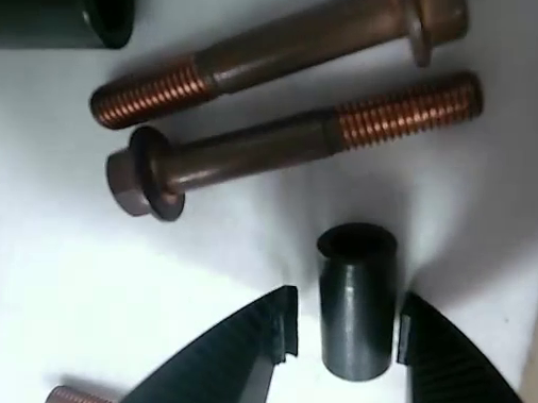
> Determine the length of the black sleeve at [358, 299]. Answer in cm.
It's 4.3 centimetres long.
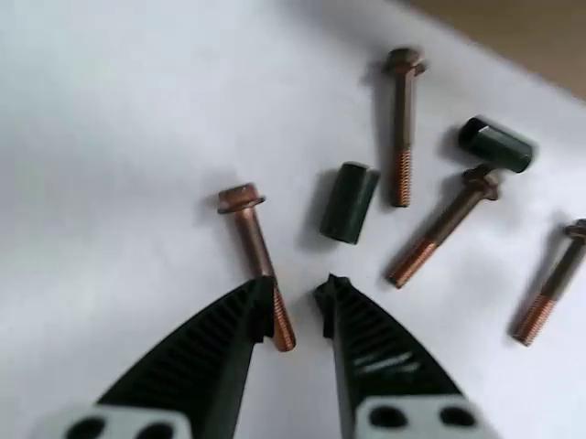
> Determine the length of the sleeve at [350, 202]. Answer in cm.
It's 3.5 centimetres long.
